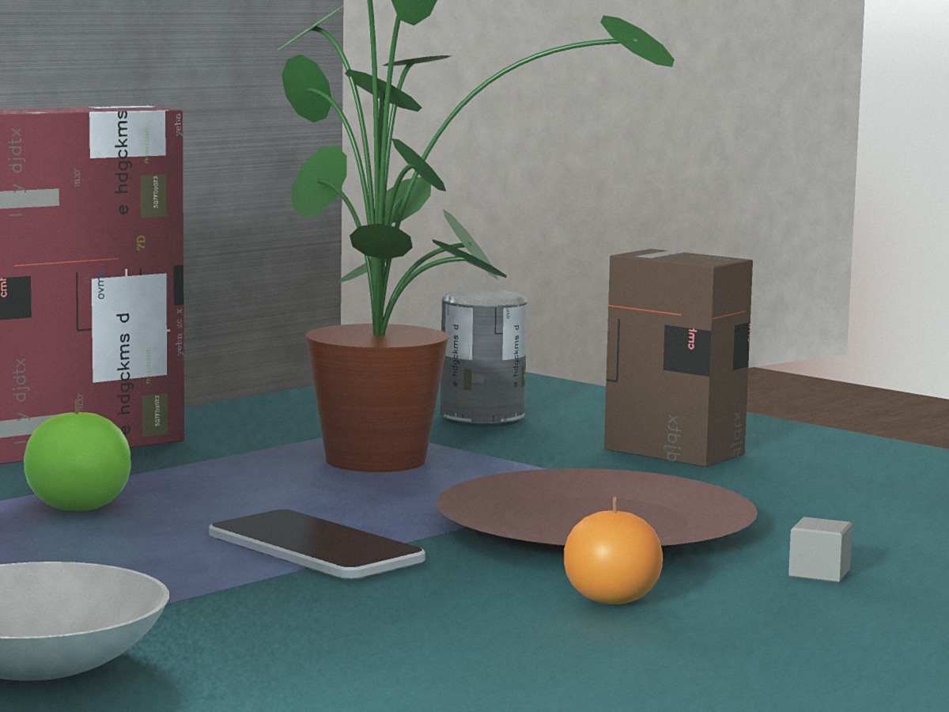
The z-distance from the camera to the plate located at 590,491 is 1.58 m.
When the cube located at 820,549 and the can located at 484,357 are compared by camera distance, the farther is the can.
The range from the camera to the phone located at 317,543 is 1.41 m.
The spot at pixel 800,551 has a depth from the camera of 1.38 m.
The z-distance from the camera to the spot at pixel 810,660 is 1.22 m.
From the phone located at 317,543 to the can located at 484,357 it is 0.44 m.
